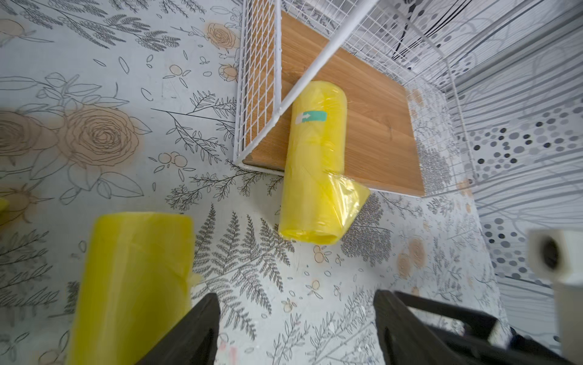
Looking at the image, is the yellow roll seen at [322, 199] situated on the gripper's left or right?
a: right
b: left
a
If we only count the gripper's forward direction, how far is the yellow roll seen at [322, 199] from the fingertips?
a: 4.2 centimetres
b: 11.6 centimetres
c: 7.0 centimetres
c
